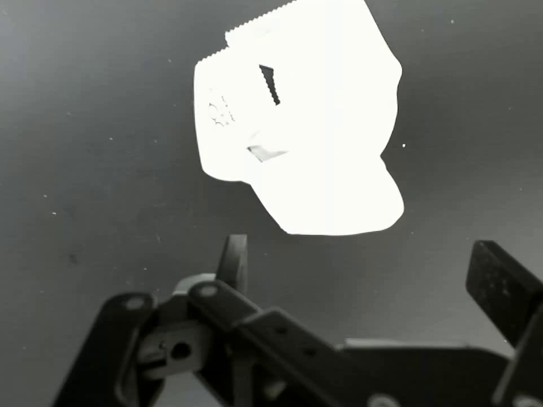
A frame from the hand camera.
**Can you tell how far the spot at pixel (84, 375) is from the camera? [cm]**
Maybe 8.3 cm.

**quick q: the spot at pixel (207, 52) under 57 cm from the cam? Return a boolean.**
true

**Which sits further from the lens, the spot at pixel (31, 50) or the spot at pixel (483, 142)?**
The spot at pixel (483, 142), it's more distant.

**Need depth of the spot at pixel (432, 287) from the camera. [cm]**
The camera is 35.8 cm from the spot at pixel (432, 287).

